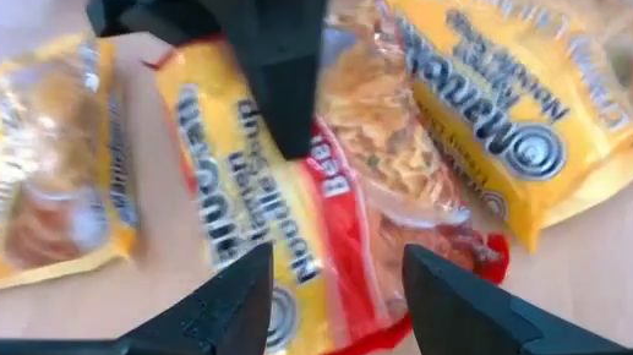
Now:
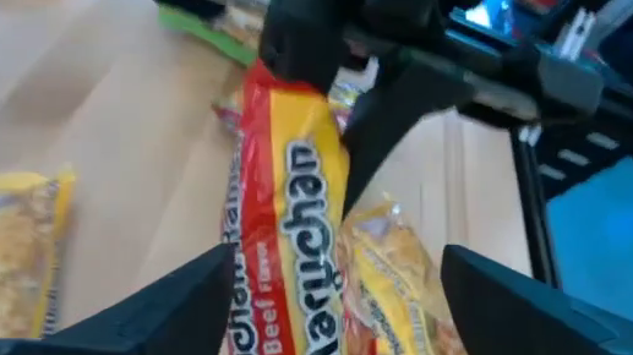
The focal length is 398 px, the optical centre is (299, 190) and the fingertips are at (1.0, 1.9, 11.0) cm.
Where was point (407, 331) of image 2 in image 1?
[571, 81]
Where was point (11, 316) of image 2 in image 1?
[70, 165]
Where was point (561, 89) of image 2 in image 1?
out of view
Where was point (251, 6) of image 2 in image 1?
out of view
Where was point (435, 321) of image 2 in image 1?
[628, 55]
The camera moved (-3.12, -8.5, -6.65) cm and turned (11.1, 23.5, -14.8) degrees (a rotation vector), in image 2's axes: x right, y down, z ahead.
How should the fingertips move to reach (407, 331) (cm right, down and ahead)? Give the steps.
Match in image 1: (571, 81)
Lens distortion: small
Corrected for the turn = (571, 81) rotated by (-11.1, -23.5, 14.8) degrees = (379, 212)
Shift in y = 212 - 331 = -119 px
Pixels from centre = 212 - 190 = 22 px
Depth = (focal length · move down - pixels from centre · move ahead) / shift = (398 · (-8.5) - 22 · (-6.65)) / (-119) = (-3383 - (-146.3)) / (-119) = -3236.7 / (-119) = 27.2 cm
Right of the camera = (x - centre x) · depth / focal length = (407 - 299) · 27.2 / 398 = 7.4 cm
Down from the camera = (y - centre y) · depth / focal length = (331 - 190) · 27.2 / 398 = 9.6 cm
Offset = (right, down, depth) - fingertips = (7.4, 9.6, 27.2) - (1.0, 1.9, 11.0) = (6.4, 7.7, 16.2) cm
Between the fingers? no
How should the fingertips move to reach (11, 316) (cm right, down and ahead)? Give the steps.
Match in image 1: (70, 165)
Lens distortion: small
Corrected for the turn = (70, 165) rotated by (-11.1, -23.5, 14.8) degrees = (-218, 139)
Shift in x = -218 - 11 = -229 px
Pixels from centre = -218 - 299 = -517 px
Depth = (focal length · move right - pixels from centre · move ahead) / shift = (398 · (-3.12) - (-517) · (-6.65)) / (-229) = (-1241.76 - 3438.05) / (-229) = -4679.81 / (-229) = 20.4 cm
Right of the camera ≈ -15.0 cm
Down from the camera ≈ 6.6 cm
Offset = (right, down, depth) - fingertips = (-15.0, 6.6, 20.4) - (1.0, 1.9, 11.0) = (-16.0, 4.7, 9.4) cm
Between the fingers? no
